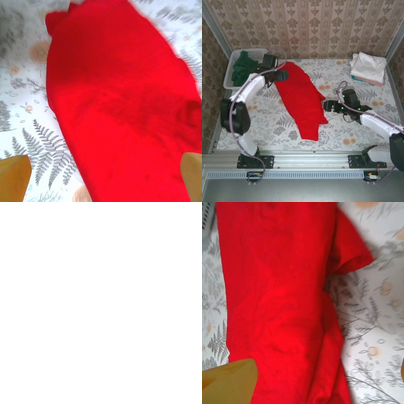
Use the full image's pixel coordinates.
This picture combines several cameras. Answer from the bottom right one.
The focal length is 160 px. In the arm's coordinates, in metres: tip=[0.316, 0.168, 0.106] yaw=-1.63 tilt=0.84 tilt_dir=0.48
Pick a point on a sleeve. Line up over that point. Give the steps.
Sleeve: pixel (349, 248)
Going straight down, the gripper lands at: (372, 356)
Offset right in the picture ~ -0.009 m
Offset up in the picture ~ 0.115 m
Picture right, in the arm's axes = (cos(yaw), sin(yaw)) = (cos(-1.63), sin(-1.63)) = (-0.059, -0.998)
Picture up, in the arm's axes = (-sin(yaw), cos(yaw)) = (0.998, -0.059)
Move = offset right * picture right + offset up * picture up = -0.009 * (-0.059, -0.998) + 0.115 * (0.998, -0.059) = (0.115, 0.002) m
Target = tip + move = (0.316, 0.168) + (0.115, 0.002) = (0.431, 0.170) m
Length of the move = sqrt(0.115**2 + 0.002**2) = 0.115 m
Lined up before moving (within 0.02 m)? 0.115 >= 0.02, so no
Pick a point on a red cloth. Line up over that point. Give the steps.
Red cloth: pixel (275, 299)
Going straight down, the gripper lands at: (372, 356)
Offset right in the picture ~ -0.091 m
Offset up in the picture ~ 0.064 m
Picture right, in the arm's axes = (cos(yaw), sin(yaw)) = (cos(-1.63), sin(-1.63)) = (-0.059, -0.998)
Picture up, in the arm's axes = (-sin(yaw), cos(yaw)) = (0.998, -0.059)
Move = offset right * picture right + offset up * picture up = -0.091 * (-0.059, -0.998) + 0.064 * (0.998, -0.059) = (0.069, 0.087) m
Target = tip + move = (0.316, 0.168) + (0.069, 0.087) = (0.385, 0.255) m
Length of the move = sqrt(0.069**2 + 0.087**2) = 0.111 m
Lined up before moving (within 0.02 m)? 0.111 >= 0.02, so no
